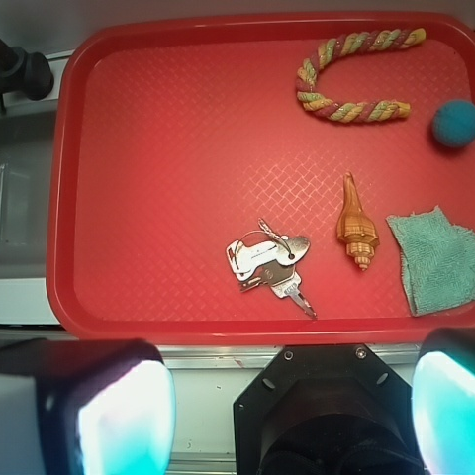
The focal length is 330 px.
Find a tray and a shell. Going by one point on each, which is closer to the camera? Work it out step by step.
Tray: at (177, 147), depth ~ 31.0 cm
Shell: at (355, 225), depth ~ 26.7 cm
Depths: 26.7 < 31.0
Answer: shell
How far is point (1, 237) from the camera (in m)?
0.317
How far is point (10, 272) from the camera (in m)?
0.313
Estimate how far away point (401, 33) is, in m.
0.297
